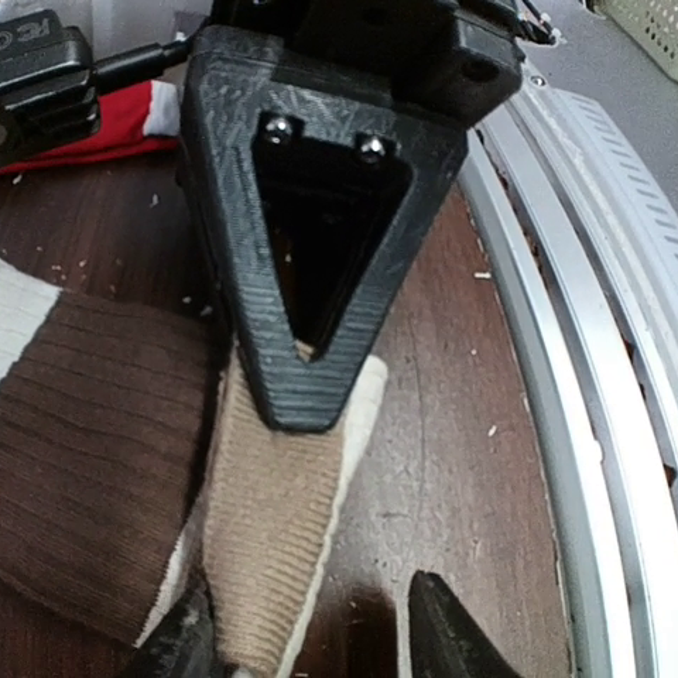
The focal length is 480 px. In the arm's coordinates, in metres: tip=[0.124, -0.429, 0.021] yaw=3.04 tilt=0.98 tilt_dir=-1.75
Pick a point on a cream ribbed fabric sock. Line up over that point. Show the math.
Cream ribbed fabric sock: pixel (277, 488)
Where the gripper would land: (318, 595)
Error right in the picture: about -0.009 m
Error up in the picture: about 0.021 m
Picture right, in the arm's axes = (cos(yaw), sin(yaw)) = (cos(3.04), sin(3.04)) = (-0.995, 0.101)
Picture up, in the arm's axes = (-sin(yaw), cos(yaw)) = (-0.101, -0.995)
Move = error right * picture right + error up * picture up = -0.009 * (-0.995, 0.101) + 0.021 * (-0.101, -0.995) = (0.007, -0.022) m
Goal = tip + move = (0.124, -0.429) + (0.007, -0.022) = (0.131, -0.451) m
Length of the move = sqrt(0.007^2 + (-0.022)^2) = 0.023 m
Lined up to begin with (within 0.02 m)? 0.023 >= 0.02, so no
